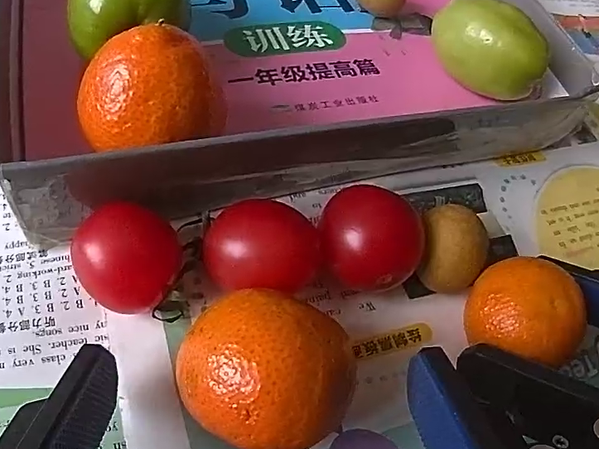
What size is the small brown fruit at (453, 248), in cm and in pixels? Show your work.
True size ≈ 2.8 cm
Edge pixels: (449, 294), (458, 204)
Size in the image = √((458 - 449)² + (294 - 204)²) = 90 px
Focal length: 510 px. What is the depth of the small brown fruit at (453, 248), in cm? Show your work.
Distance = focal length · true size / size in the image = 510 · 2.8 / 90 = 15.9 cm
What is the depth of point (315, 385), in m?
0.101
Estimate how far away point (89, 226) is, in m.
0.127
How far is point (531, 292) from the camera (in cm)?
13.1
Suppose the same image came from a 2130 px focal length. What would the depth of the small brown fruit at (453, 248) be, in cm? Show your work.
Distance = focal length · true size / size in the image = 2130 · 2.8 / 90 = 66.3 cm
